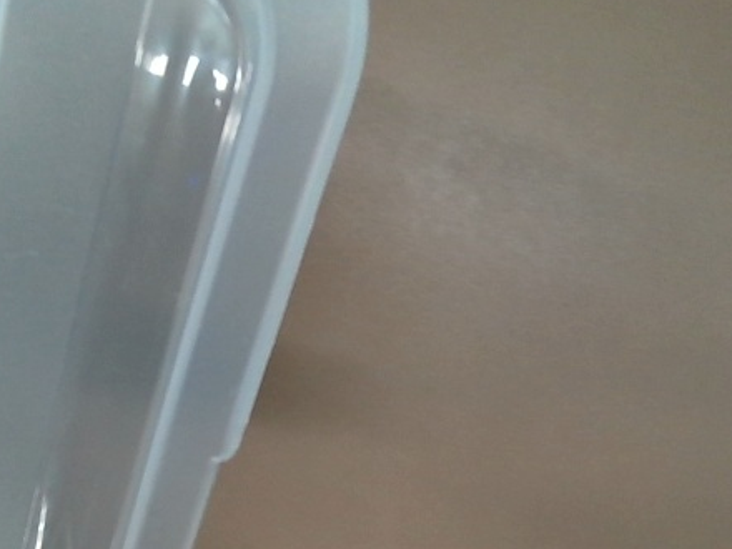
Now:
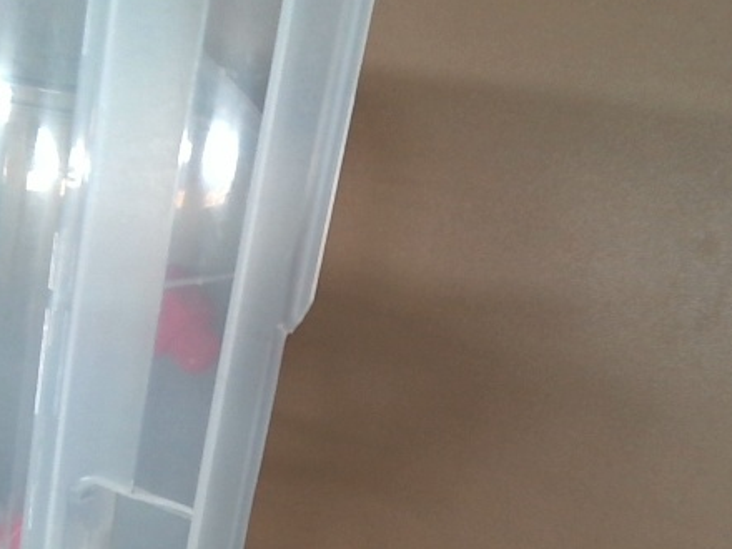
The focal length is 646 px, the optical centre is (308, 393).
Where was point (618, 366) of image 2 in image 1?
[158, 264]
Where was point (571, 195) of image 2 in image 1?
[112, 86]
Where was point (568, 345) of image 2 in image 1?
[114, 239]
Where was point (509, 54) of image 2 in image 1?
out of view
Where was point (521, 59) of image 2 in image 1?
out of view
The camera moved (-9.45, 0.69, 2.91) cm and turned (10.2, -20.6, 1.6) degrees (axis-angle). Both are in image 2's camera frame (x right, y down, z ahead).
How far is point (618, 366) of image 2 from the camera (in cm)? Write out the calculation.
Match in image 1: (158, 264)
Lens distortion: small
Corrected for the turn = (158, 264) rotated by (-10.2, 20.6, -1.6) degrees = (393, 384)
Shift in x = 393 - 618 = -225 px
Pixels from centre = 393 - 308 = 85 px
Depth = (focal length × move right - pixels from centre × move ahead) / shift = (646 × (-9.45) - 85 × 2.91) / (-225) = (-6104.7 - 247.35) / (-225) = -6352.05 / (-225) = 28.2 cm
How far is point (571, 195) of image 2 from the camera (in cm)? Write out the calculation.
Match in image 1: (112, 86)
Lens distortion: small
Corrected for the turn = (112, 86) rotated by (-10.2, 20.6, -1.6) degrees = (349, 229)
Shift in x = 349 - 571 = -222 px
Pixels from centre = 349 - 308 = 41 px
Depth = (focal length × move right - pixels from centre × move ahead) / shift = (646 × (-9.45) - 41 × 2.91) / (-222) = (-6104.7 - 119.31) / (-222) = -6224.01 / (-222) = 28.0 cm
